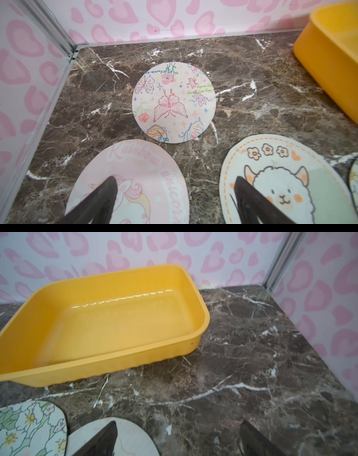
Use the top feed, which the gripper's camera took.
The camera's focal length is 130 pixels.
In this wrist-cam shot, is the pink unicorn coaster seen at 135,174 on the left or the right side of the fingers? Going by the photo, left.
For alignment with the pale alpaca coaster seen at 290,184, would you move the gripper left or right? Right for the pale alpaca coaster seen at 290,184.
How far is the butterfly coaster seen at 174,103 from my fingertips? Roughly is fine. About 17 cm.
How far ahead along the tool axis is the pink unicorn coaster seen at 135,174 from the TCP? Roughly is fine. 7 cm from the fingertips.
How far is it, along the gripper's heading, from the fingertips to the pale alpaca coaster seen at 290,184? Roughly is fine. About 6 cm, forward only.
